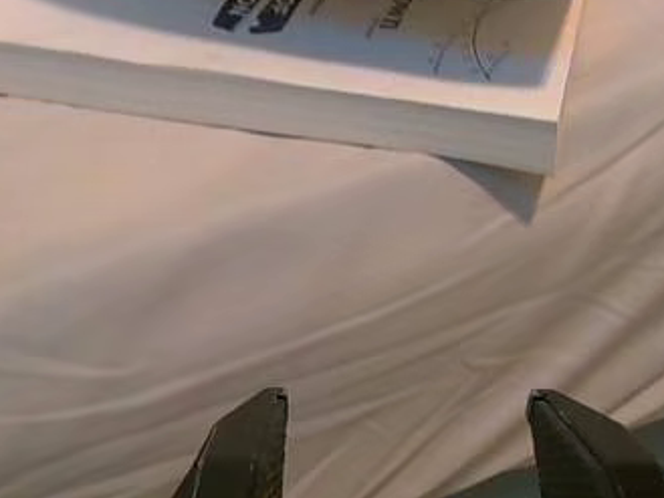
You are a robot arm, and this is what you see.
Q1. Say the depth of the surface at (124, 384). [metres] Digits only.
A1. 0.211

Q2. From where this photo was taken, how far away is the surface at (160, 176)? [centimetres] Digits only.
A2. 20.8

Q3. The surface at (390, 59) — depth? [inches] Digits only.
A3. 9.1

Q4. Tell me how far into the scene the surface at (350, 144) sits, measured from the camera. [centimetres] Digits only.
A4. 22.3

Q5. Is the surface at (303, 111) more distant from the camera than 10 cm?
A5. Yes

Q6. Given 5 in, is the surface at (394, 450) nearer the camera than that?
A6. No

